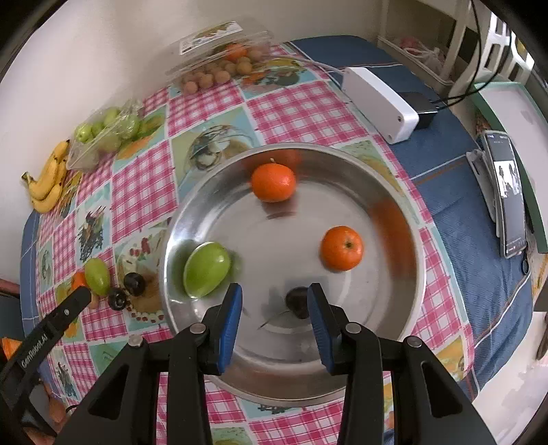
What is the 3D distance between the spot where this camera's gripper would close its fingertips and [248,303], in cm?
6.7

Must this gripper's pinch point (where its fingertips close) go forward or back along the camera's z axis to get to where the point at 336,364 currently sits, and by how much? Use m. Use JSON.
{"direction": "back", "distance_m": 0.067}

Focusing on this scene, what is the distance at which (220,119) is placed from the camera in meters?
0.251

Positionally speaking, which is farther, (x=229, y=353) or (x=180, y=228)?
(x=180, y=228)

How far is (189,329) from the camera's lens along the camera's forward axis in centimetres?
7.4

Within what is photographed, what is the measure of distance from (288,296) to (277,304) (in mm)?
22

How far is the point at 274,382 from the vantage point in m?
0.149

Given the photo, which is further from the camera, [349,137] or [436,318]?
[349,137]

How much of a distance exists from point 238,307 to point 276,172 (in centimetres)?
11.9

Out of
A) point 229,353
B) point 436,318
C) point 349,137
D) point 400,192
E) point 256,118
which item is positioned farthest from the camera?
point 256,118

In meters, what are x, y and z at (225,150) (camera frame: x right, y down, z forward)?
(-0.057, -0.103, 0.237)

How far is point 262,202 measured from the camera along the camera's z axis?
0.208 metres

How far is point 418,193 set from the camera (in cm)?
18.7

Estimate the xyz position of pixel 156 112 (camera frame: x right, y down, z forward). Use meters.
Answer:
(-0.215, -0.227, 0.296)

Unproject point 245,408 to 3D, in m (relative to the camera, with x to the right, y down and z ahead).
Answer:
(-0.028, 0.174, 0.156)

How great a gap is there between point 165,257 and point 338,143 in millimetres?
219

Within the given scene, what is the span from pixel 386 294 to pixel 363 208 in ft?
0.270

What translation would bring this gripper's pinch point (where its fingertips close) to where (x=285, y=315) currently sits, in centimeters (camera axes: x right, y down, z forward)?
(1.1, 3.5, 5.0)

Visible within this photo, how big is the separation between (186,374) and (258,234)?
15.7 centimetres

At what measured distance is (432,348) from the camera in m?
0.141

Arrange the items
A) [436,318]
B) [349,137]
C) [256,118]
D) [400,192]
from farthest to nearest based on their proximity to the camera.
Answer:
[256,118], [349,137], [400,192], [436,318]

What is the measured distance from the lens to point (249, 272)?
0.637 ft

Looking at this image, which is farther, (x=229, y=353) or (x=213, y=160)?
(x=213, y=160)

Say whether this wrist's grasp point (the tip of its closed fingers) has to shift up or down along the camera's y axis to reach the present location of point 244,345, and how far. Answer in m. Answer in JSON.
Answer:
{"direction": "down", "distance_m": 0.066}

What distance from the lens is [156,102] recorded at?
0.307 metres

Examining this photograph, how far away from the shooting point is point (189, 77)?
253 millimetres

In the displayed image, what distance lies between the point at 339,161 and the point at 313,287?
0.123 meters
